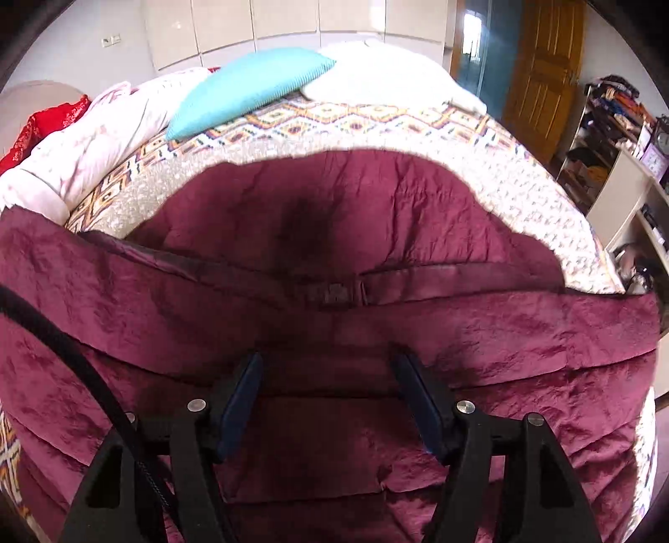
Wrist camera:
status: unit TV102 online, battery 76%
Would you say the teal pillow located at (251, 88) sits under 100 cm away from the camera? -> Yes
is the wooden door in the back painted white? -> no, it's brown
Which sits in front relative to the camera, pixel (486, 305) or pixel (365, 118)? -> Pixel (486, 305)
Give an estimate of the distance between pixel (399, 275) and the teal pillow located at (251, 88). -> Around 63.1 cm
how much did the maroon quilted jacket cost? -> can't tell from the photo
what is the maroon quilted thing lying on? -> a bed
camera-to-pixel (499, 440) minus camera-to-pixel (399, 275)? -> Around -9.6 cm
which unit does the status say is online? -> TV102
